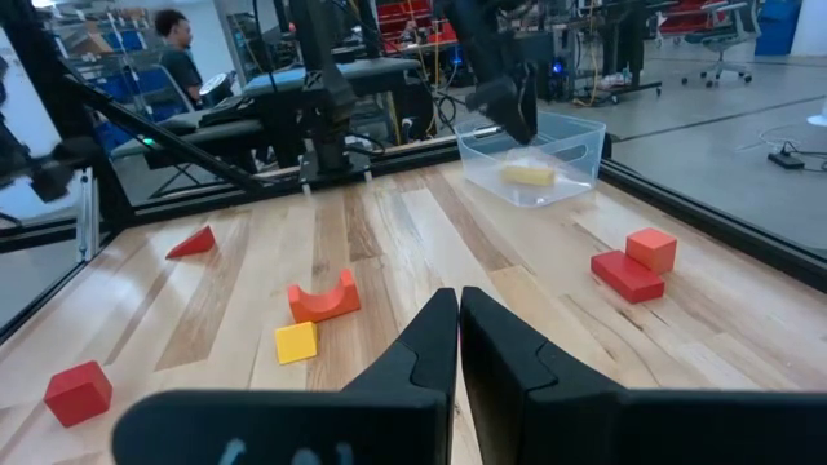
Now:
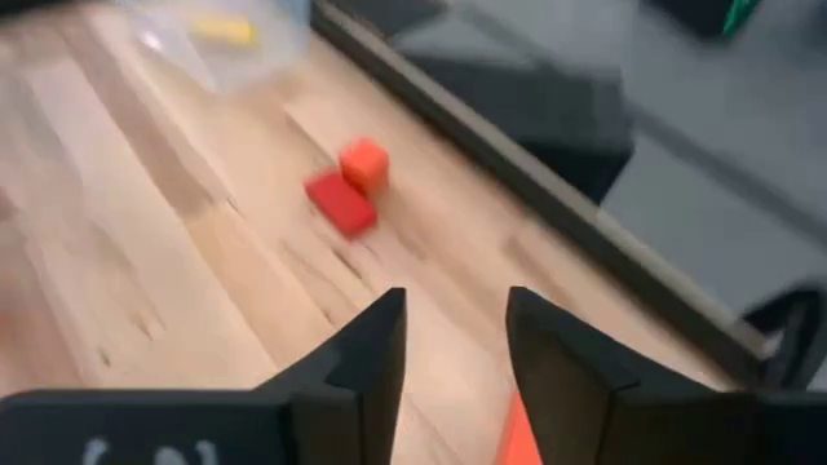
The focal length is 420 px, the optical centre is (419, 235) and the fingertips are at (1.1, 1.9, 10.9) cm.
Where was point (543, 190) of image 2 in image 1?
out of view
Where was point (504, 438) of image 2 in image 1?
out of view
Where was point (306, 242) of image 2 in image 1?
[588, 298]
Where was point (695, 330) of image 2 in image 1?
out of view
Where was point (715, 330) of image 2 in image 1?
out of view
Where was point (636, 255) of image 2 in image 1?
out of view
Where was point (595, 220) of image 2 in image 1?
out of view
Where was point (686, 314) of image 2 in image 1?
out of view
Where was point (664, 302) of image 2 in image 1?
out of view
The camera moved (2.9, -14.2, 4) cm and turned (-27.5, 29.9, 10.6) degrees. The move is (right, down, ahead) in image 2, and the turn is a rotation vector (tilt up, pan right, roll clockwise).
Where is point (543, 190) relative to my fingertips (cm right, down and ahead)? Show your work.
Same point in image 1: out of view, so can't triangulate
Estimated depth ≈ 34.8 cm
Right of the camera = (x - centre x) × depth / focal length = (543 - 419) × 34.8 / 420 = 10.3 cm
Down from the camera = (y - centre y) × depth / focal length = (190 - 235) × 34.8 / 420 = -3.7 cm
Offset = (right, down, depth) - fingertips = (10.3, -3.7, 34.8) - (1.1, 1.9, 10.9) = (9.2, -5.6, 23.9) cm
Between the fingers? no
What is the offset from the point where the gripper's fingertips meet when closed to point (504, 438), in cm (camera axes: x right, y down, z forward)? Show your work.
Same point in image 1: out of view, so can't triangulate
Estimated depth ≈ 25.6 cm
Right of the camera = (x - centre x) × depth / focal length = (504 - 419) × 25.6 / 420 = 5.2 cm
Down from the camera = (y - centre y) × depth / focal length = (438 - 235) × 25.6 / 420 = 12.4 cm
Offset = (right, down, depth) - fingertips = (5.2, 12.4, 25.6) - (1.1, 1.9, 10.9) = (4.1, 10.5, 14.7) cm
Between the fingers? no
